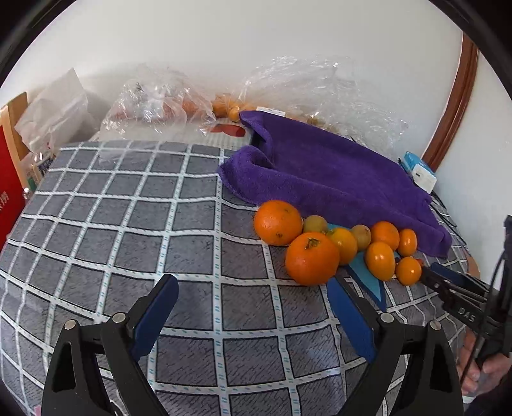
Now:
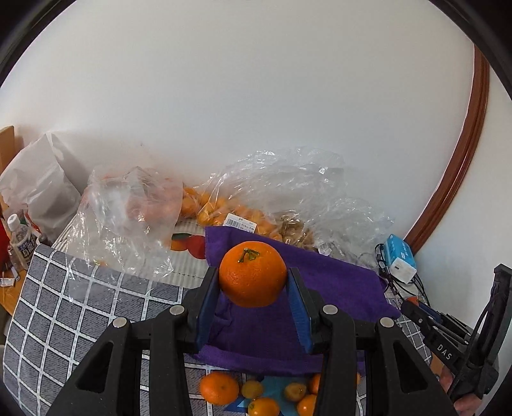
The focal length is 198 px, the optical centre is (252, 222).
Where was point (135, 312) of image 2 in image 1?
[174, 166]
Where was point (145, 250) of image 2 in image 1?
[184, 121]
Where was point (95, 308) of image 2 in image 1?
[128, 170]
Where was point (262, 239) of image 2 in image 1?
[293, 121]
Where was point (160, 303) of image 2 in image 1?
[202, 157]
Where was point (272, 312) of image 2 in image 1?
[315, 171]
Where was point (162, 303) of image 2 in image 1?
[204, 157]
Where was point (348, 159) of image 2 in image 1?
[358, 72]
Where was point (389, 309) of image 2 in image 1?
[422, 192]
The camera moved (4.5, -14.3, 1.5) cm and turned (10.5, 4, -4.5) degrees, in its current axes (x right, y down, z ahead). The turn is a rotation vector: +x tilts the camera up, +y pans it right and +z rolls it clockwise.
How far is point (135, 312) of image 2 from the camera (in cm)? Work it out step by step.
Match in image 1: (174, 166)
Lens distortion: too large to triangulate
Estimated depth ≈ 19.2 cm
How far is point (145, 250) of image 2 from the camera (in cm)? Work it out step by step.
Match in image 1: (184, 121)
Lens distortion: too large to triangulate
Estimated depth ≈ 24.2 cm
